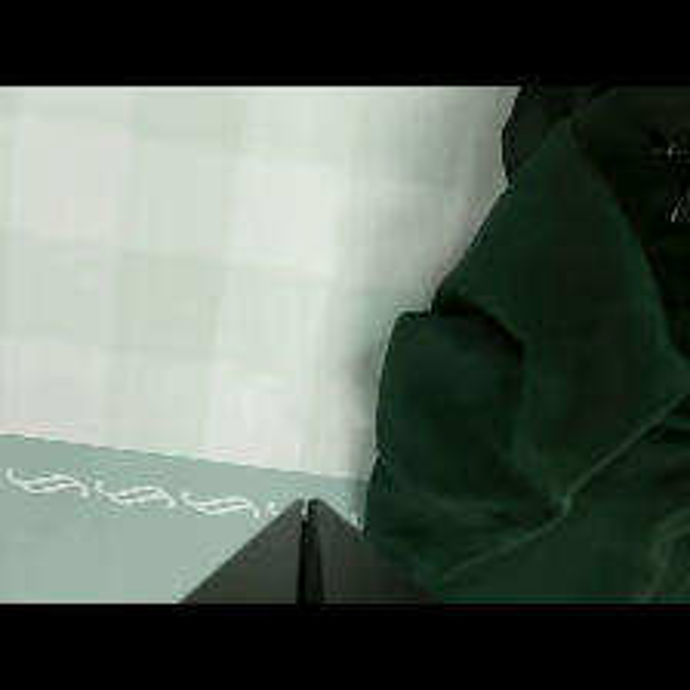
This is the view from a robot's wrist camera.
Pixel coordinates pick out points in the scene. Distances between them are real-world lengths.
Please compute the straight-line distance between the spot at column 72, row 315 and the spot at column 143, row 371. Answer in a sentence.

Going straight from the spot at column 72, row 315 to the spot at column 143, row 371 covers 1.4 inches.

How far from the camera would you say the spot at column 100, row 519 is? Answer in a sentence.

From the lens, the spot at column 100, row 519 is about 11.9 inches away.

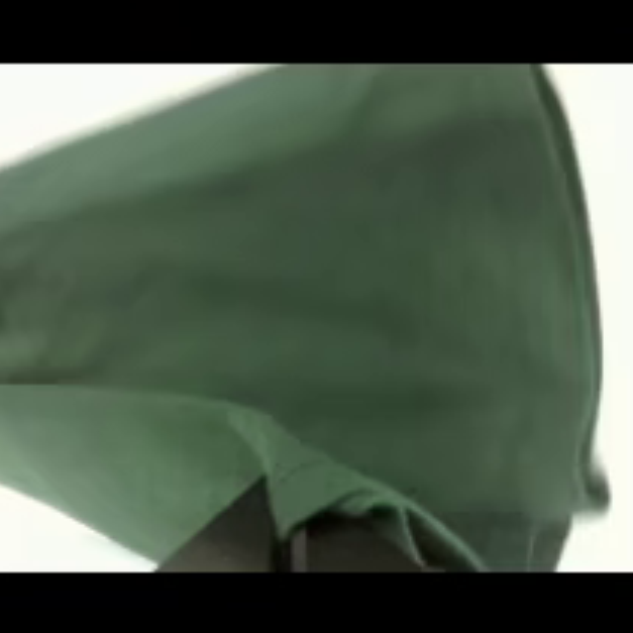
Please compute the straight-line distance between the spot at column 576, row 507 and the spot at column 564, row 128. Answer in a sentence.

Going straight from the spot at column 576, row 507 to the spot at column 564, row 128 covers 4.8 inches.

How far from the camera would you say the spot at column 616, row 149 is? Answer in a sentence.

From the lens, the spot at column 616, row 149 is about 8.1 inches away.

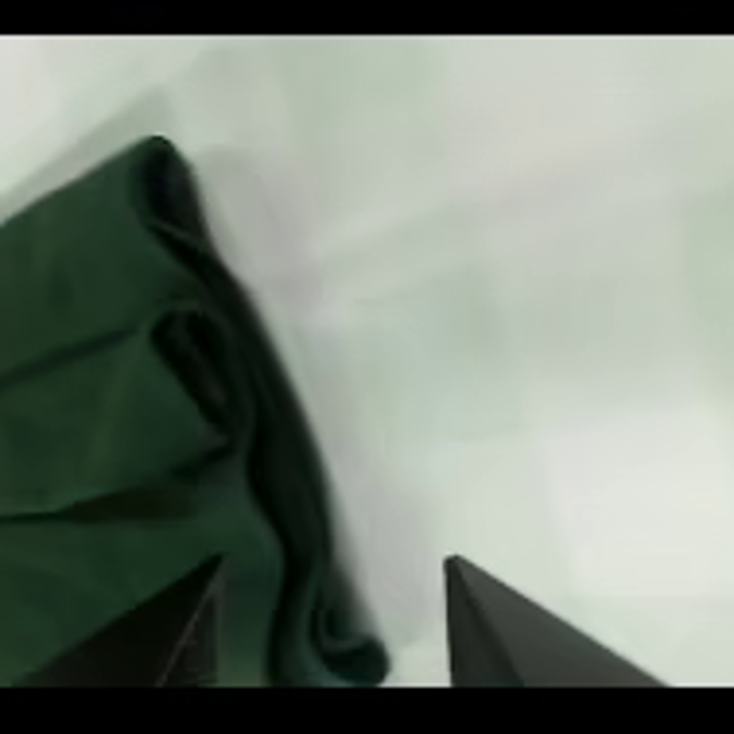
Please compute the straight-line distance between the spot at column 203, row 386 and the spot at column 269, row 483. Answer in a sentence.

Going straight from the spot at column 203, row 386 to the spot at column 269, row 483 covers 1.3 inches.

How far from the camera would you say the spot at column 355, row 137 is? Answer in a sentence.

From the lens, the spot at column 355, row 137 is about 8.2 inches away.

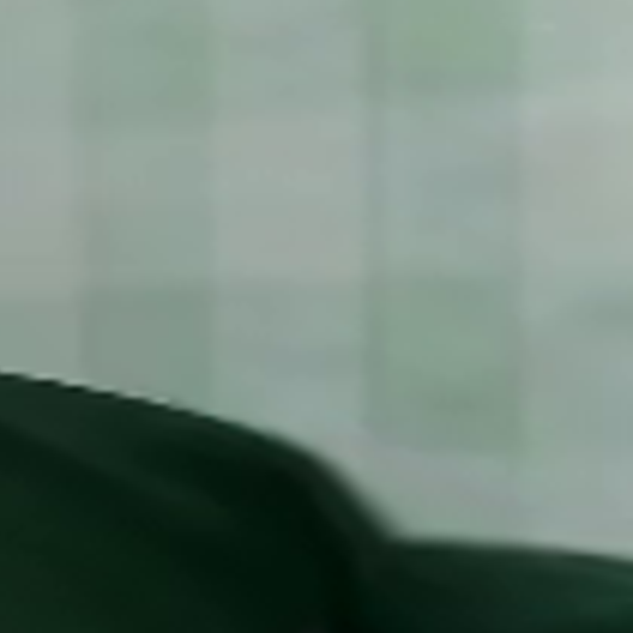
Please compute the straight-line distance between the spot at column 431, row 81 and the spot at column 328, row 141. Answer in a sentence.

Going straight from the spot at column 431, row 81 to the spot at column 328, row 141 covers 1.1 inches.

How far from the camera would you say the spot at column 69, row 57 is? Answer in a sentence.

From the lens, the spot at column 69, row 57 is about 14.2 inches away.

